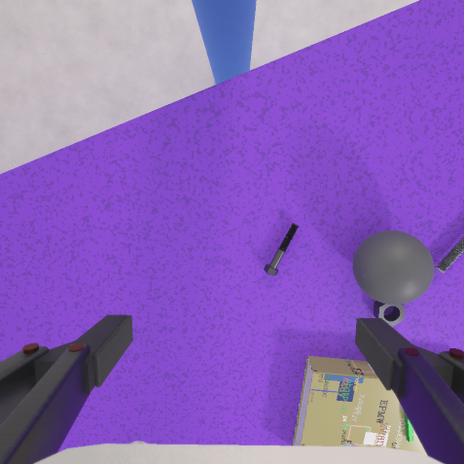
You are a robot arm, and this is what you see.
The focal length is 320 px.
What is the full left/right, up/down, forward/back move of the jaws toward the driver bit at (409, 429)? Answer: right: 16.6 centimeters, down: 18.3 centimeters, forward: 15.4 centimeters
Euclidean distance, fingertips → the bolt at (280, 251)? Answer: about 17.4 centimeters
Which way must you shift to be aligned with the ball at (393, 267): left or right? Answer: right
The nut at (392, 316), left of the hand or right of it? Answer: right
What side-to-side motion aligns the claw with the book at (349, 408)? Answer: right: 10.6 centimeters
